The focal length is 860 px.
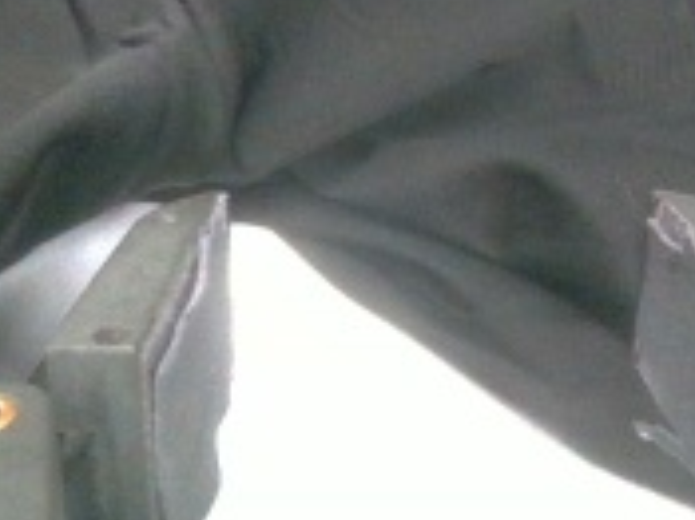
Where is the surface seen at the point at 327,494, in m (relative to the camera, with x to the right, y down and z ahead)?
(-0.003, 0.033, 0.124)

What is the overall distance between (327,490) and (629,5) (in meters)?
0.142

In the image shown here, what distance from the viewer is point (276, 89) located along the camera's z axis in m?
0.183

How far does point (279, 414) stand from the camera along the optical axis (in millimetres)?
127

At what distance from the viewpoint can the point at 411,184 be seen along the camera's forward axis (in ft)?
0.571

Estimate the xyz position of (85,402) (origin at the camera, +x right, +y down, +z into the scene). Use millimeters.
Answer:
(-22, 12, 74)

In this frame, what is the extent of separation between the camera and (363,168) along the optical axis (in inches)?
6.95

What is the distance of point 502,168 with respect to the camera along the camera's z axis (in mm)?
175

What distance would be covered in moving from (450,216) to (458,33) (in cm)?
4.8

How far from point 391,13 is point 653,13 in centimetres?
6.6

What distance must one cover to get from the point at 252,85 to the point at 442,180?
46 mm

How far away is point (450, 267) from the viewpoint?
16.7cm

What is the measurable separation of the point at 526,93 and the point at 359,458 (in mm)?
99

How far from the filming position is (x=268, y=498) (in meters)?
0.123

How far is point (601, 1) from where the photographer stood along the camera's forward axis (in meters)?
0.202

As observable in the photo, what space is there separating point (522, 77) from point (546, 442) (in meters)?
0.092

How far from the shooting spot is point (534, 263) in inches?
6.72

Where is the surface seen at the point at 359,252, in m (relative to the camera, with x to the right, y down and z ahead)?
(0.002, -0.002, 0.168)
